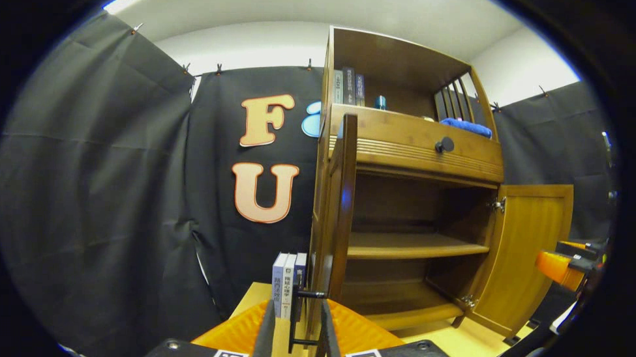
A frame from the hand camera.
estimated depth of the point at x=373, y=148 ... 21.3 cm
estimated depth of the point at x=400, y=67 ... 36.1 cm
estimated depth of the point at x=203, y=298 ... 39.7 cm
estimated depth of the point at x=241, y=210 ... 45.7 cm
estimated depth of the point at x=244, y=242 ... 45.6 cm
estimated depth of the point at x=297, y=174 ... 46.6 cm
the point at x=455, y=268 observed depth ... 29.1 cm
